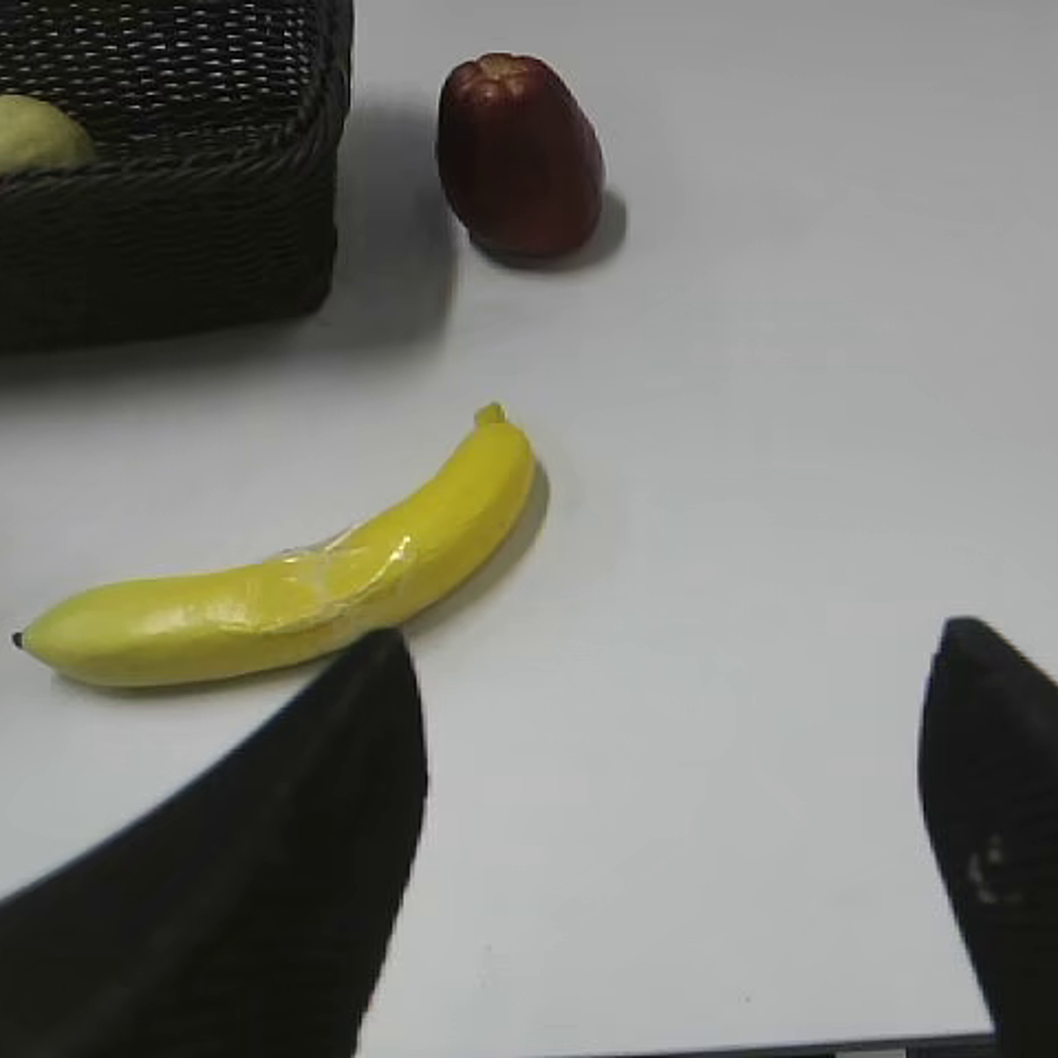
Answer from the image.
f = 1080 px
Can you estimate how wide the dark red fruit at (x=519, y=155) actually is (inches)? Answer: 3.0 inches.
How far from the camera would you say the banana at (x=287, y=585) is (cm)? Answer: 37.4 centimeters.
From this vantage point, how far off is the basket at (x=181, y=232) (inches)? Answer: 17.1 inches.
